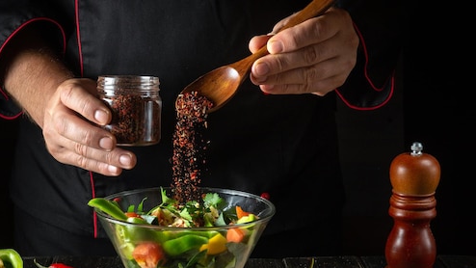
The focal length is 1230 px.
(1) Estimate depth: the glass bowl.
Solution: 4.1 feet
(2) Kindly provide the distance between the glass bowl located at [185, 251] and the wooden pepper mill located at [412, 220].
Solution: 0.9 feet
